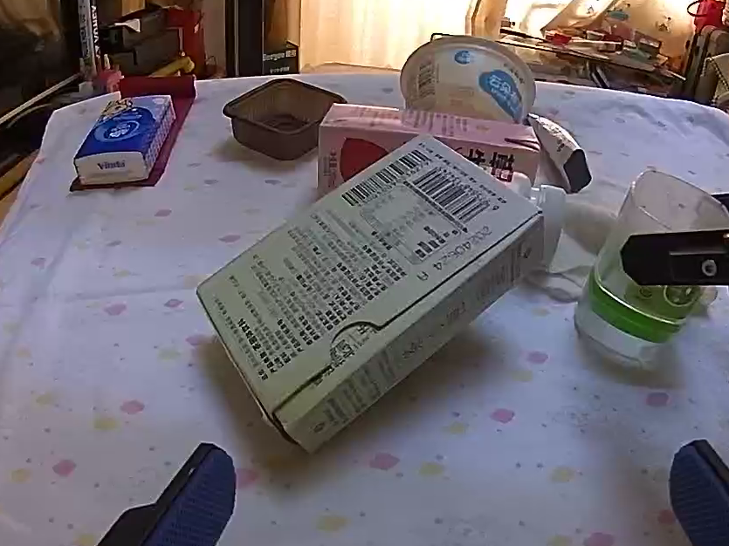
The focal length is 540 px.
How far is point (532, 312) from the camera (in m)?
0.250
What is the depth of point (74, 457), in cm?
15.6
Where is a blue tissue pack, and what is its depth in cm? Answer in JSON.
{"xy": [124, 139], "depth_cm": 28.9}
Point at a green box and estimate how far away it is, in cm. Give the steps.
Pixel: (363, 287)
Edge pixels: (242, 378), (503, 182)
Size in pixels = sqrt((503 - 242)**2 + (378 - 182)**2) = 326 px
Real size ~ 11.7 cm
Distance from the camera = focal length * real size / size in pixels = 540 * 11.7 / 326 = 19.4 cm
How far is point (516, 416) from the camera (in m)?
0.201
